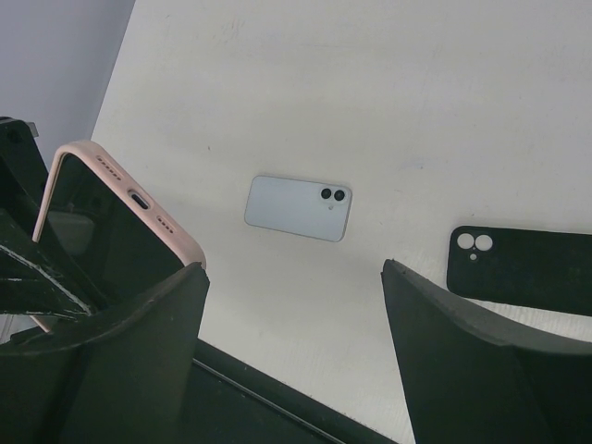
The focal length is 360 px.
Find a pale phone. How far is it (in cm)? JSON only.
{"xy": [299, 207], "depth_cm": 47.0}
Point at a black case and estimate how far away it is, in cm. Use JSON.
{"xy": [523, 268], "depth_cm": 35.6}
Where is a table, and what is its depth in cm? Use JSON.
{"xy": [370, 92], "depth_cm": 45.7}
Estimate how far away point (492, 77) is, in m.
0.398
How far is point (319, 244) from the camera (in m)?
0.456
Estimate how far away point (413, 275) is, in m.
0.123
